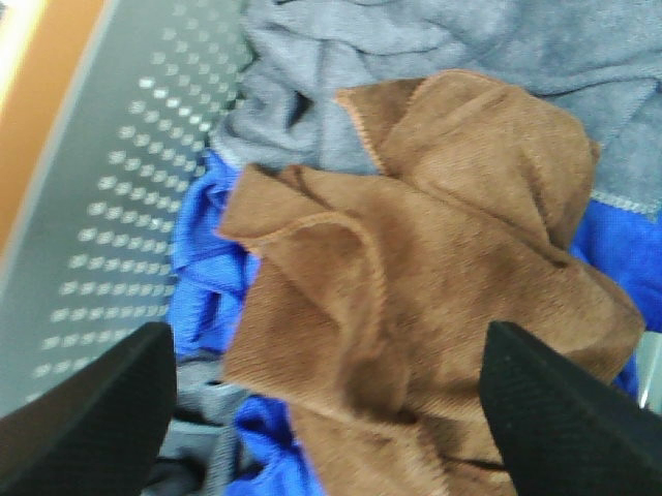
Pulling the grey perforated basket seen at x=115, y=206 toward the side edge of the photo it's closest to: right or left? left
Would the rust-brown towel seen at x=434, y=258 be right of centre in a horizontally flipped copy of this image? no
